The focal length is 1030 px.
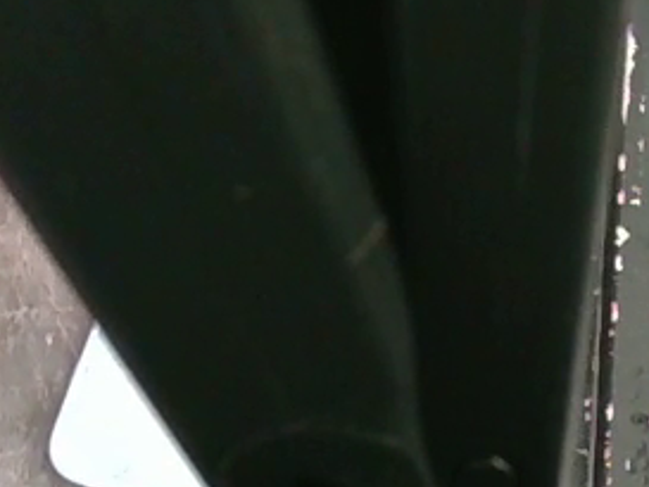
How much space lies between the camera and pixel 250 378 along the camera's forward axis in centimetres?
5.4

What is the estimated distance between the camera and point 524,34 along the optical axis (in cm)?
4.8

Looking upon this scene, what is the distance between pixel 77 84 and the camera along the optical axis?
0.044 metres

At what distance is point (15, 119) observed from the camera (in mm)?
45

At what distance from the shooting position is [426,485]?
61 mm

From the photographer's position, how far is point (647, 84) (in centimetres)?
44.3

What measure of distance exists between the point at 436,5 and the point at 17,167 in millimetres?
20

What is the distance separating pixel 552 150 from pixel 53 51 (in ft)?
0.076

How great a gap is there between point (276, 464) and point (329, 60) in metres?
0.023

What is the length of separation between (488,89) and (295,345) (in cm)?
1.6

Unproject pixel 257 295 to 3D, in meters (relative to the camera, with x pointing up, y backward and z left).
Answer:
(-0.003, -0.051, 0.003)

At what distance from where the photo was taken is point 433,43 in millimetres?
48

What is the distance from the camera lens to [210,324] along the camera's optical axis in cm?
5.2

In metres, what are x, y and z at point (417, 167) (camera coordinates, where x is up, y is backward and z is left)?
(0.004, -0.051, -0.005)

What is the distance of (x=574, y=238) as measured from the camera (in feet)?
0.175

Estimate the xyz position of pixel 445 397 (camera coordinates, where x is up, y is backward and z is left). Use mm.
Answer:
(-9, -59, -7)
